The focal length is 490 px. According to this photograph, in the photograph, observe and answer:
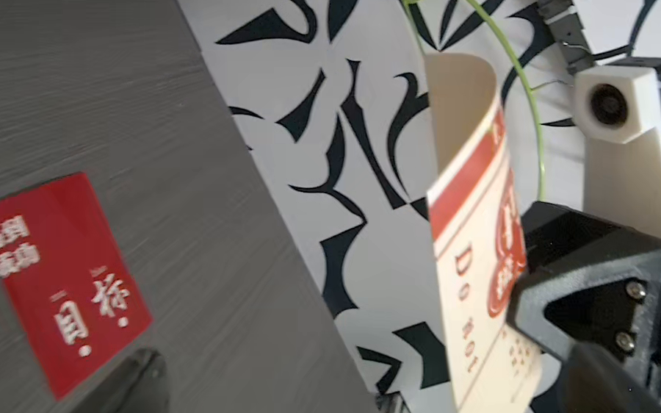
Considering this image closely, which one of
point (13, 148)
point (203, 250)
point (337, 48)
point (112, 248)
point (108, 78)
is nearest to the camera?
point (13, 148)

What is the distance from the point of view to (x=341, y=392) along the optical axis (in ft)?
2.403

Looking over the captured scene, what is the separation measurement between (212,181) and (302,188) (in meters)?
0.201

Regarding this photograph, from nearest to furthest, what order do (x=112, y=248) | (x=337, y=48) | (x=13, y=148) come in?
(x=13, y=148)
(x=112, y=248)
(x=337, y=48)

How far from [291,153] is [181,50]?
226 millimetres

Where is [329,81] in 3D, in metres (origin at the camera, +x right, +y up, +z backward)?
(-0.001, 0.178, -0.719)

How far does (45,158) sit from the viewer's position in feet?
1.442

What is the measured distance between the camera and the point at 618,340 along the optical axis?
211 mm

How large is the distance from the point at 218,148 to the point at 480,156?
54.7cm

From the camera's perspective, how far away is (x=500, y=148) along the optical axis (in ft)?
0.527

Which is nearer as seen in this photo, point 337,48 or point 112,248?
point 112,248

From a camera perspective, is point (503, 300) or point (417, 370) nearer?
point (503, 300)

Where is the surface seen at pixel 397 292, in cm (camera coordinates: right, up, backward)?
(10.8, -11.7, -81.1)

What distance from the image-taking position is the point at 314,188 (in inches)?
31.16

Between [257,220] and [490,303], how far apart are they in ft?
1.739

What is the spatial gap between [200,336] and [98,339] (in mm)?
114

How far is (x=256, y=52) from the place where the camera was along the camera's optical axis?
736 millimetres

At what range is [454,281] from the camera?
0.508ft

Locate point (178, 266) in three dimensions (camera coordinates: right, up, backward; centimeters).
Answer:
(-15.5, -5.1, -53.7)

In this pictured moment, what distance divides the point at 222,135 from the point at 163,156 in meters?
0.122

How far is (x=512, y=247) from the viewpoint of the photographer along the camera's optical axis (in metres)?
0.186

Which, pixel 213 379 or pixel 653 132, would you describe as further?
pixel 213 379

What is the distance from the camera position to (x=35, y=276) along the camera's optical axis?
1.335 ft
